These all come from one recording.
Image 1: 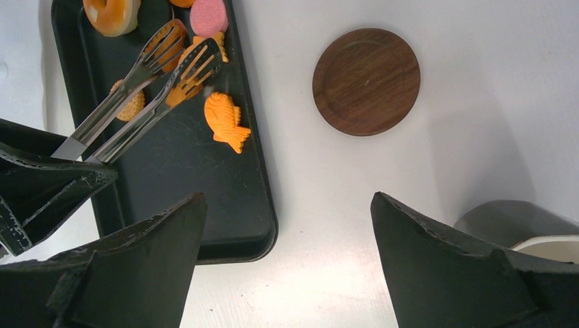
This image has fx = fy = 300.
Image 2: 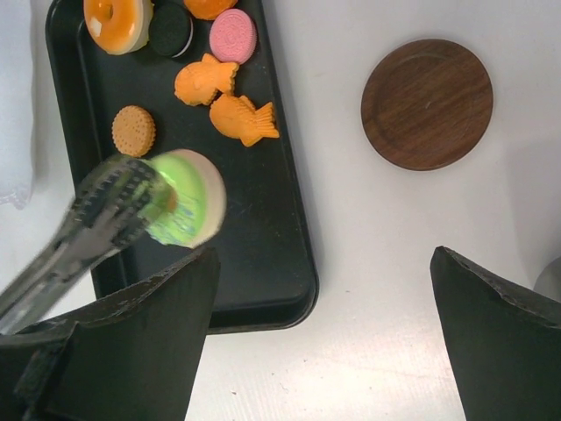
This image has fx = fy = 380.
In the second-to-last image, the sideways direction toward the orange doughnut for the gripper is left.
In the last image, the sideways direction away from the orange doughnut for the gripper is right.
